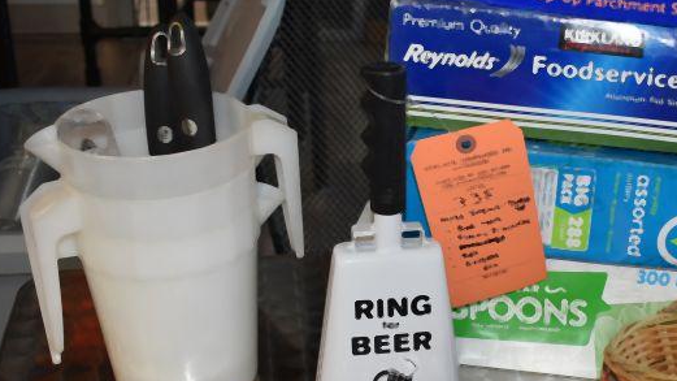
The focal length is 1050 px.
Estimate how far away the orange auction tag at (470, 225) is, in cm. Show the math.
Opposite edges: (461, 130), (505, 294)
Real size ≈ 15.3 cm
Size in pixels = √((505 − 461)² + (294 − 130)²) = 170 px
Distance from the camera = focal length × real size / size in pixels = 1050 × 15.3 / 170 = 94.5 cm
